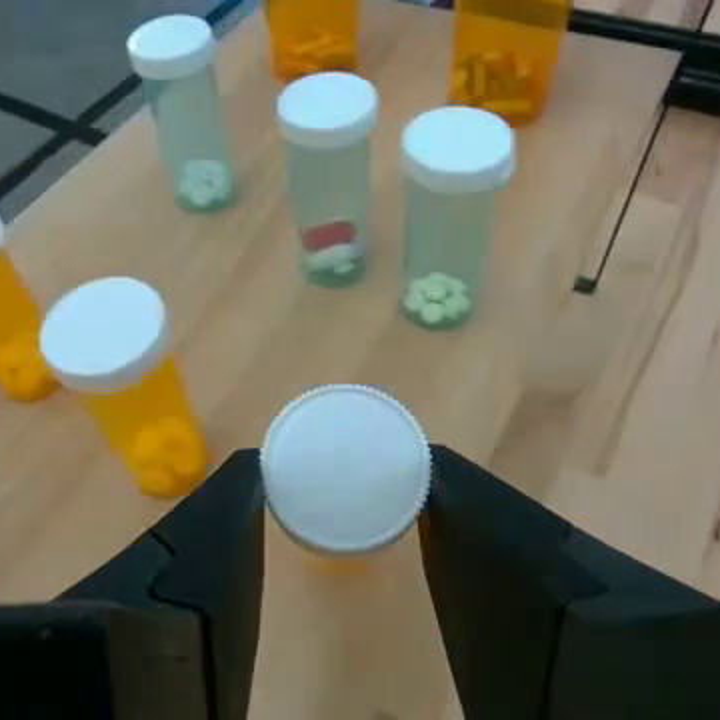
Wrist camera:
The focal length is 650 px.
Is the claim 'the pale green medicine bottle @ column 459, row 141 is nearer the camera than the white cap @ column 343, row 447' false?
Yes
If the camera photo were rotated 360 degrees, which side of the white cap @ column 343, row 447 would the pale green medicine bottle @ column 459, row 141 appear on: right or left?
Right
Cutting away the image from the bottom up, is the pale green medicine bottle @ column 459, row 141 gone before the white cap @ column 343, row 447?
No
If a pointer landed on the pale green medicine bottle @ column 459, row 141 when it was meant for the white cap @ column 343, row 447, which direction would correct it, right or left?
Left
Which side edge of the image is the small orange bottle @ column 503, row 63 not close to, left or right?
Left
